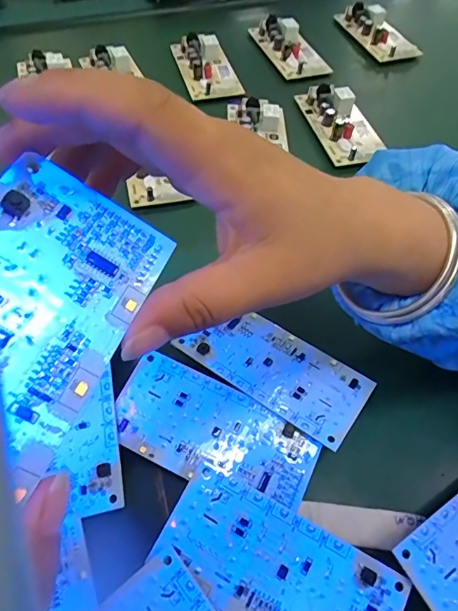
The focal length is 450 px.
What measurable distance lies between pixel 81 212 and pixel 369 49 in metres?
0.484

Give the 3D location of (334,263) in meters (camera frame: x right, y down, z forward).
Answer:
(0.038, -0.015, 0.162)

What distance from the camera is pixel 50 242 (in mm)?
138

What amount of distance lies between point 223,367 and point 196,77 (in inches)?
13.20

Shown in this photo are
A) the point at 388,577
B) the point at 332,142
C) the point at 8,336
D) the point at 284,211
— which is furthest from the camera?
the point at 332,142

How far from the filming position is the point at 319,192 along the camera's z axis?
0.153 m

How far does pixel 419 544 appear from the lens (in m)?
0.220

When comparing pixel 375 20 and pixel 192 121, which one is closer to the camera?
pixel 192 121

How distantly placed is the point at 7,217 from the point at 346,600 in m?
0.218

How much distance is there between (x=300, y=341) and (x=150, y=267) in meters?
0.159

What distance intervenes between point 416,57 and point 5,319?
1.728ft

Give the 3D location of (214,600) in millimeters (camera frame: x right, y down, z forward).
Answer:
(-7, 138, 211)

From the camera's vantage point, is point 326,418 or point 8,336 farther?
point 326,418

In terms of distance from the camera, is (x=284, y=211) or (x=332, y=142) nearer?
(x=284, y=211)

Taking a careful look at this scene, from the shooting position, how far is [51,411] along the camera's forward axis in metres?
0.125

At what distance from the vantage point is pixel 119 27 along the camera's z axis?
0.535 m

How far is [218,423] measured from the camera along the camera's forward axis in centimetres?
25.5

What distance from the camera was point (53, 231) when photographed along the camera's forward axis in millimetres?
140

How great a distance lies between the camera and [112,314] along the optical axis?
0.140m

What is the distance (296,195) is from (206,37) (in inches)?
16.66

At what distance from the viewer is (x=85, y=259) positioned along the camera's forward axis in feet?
0.464

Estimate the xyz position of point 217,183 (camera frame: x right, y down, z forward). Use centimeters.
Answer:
(-0.3, -3.6, 13.5)

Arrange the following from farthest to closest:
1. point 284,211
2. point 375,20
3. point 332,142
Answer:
point 375,20 > point 332,142 > point 284,211
